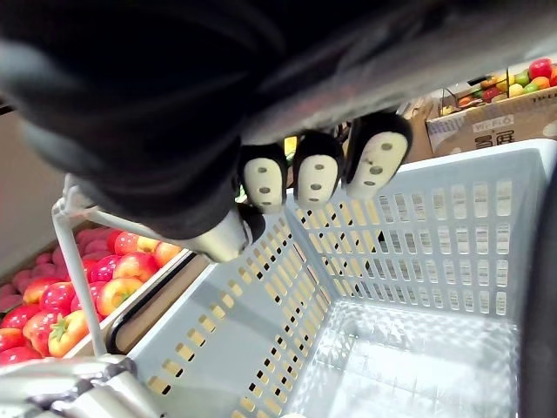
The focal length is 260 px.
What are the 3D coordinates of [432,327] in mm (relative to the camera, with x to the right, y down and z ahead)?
(181, 123, 297)

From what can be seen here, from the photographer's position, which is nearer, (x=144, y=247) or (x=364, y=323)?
(x=364, y=323)

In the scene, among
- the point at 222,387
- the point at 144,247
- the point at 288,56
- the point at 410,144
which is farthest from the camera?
the point at 144,247

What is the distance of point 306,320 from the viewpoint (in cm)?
34.1

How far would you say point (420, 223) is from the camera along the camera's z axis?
0.250 meters

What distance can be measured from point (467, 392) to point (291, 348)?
178 millimetres

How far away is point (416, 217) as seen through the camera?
24.9cm

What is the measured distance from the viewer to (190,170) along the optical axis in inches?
2.42

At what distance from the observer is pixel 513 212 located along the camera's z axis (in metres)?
0.201

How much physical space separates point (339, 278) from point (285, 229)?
0.108 metres

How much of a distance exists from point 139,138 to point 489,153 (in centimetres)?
23.0

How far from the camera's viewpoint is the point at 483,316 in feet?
0.909

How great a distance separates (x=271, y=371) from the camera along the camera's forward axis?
287 millimetres

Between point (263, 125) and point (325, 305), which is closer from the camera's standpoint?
point (263, 125)

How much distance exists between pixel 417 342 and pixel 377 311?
60mm

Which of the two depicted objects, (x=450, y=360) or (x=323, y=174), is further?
(x=450, y=360)

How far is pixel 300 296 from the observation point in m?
0.337

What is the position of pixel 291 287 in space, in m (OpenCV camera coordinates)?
(0.025, 0.085, 0.326)

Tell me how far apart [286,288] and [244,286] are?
0.067 m

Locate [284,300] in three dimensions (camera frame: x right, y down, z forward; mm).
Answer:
(15, 98, 313)

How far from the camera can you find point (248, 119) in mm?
65

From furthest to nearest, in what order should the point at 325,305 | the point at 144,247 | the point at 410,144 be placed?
the point at 144,247, the point at 325,305, the point at 410,144
